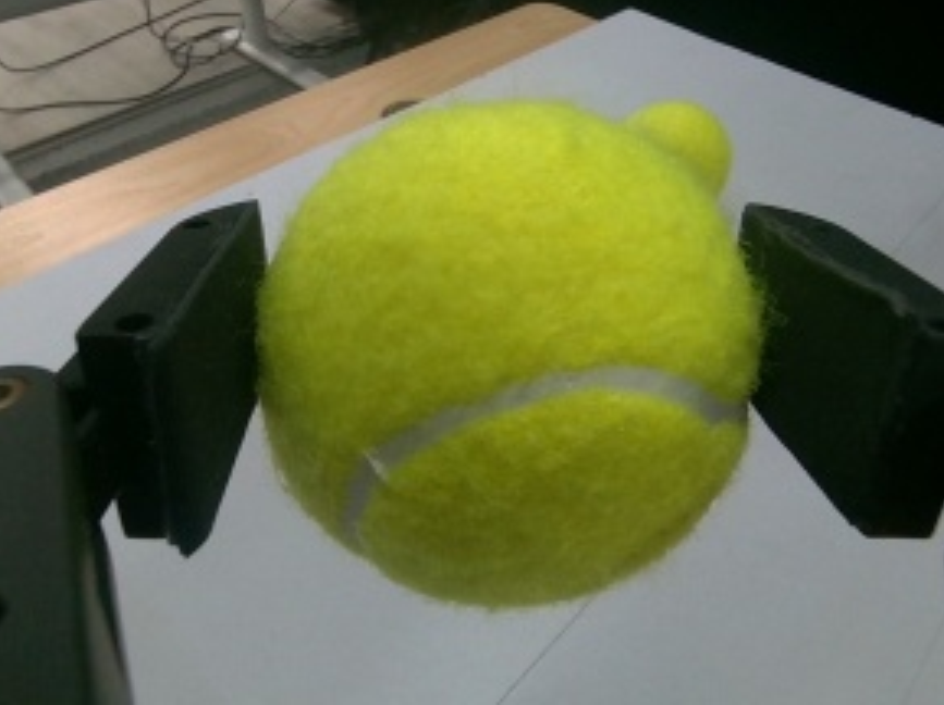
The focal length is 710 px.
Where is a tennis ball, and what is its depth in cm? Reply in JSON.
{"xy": [507, 321], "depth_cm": 7.9}
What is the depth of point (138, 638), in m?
0.230
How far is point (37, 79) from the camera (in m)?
1.899
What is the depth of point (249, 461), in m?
0.282
